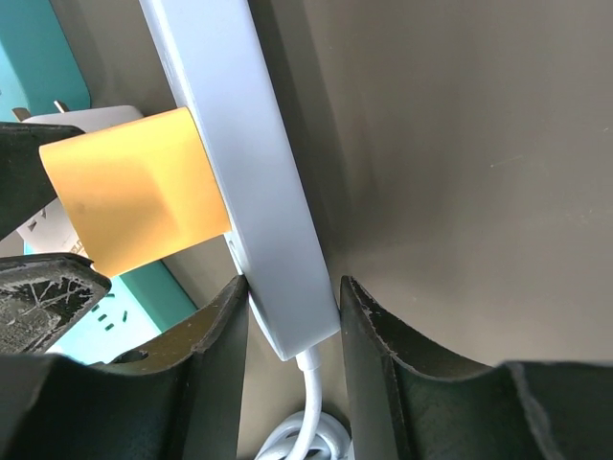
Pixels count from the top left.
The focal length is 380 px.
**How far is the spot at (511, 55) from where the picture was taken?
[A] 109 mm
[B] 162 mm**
A

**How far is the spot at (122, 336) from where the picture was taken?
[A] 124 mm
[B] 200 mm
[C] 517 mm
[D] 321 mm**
B

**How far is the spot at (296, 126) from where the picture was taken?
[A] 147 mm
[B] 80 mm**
A

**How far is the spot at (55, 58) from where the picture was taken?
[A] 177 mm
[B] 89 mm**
A

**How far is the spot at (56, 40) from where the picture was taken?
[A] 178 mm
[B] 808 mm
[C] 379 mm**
A

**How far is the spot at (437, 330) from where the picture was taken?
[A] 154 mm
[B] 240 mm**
A

